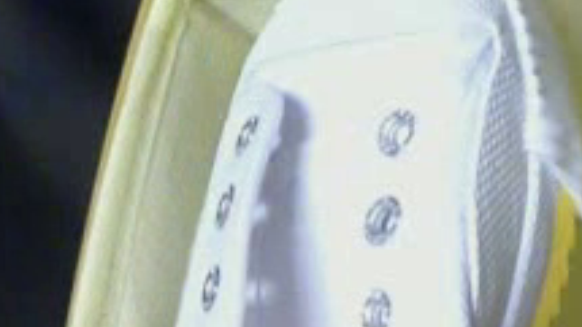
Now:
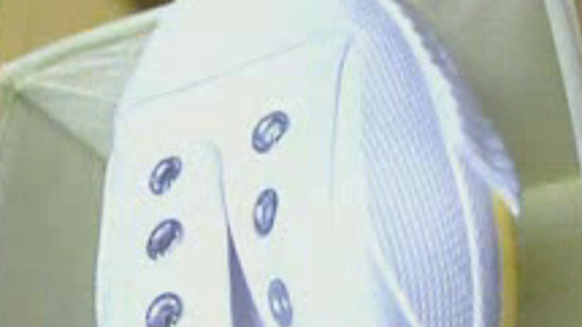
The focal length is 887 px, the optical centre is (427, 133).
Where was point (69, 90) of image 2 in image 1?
out of view
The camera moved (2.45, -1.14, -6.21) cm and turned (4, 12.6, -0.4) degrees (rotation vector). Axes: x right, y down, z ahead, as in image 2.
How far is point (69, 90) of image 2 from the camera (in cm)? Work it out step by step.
Same point in image 1: out of view, so can't triangulate
Depth by eye ≈ 28.8 cm
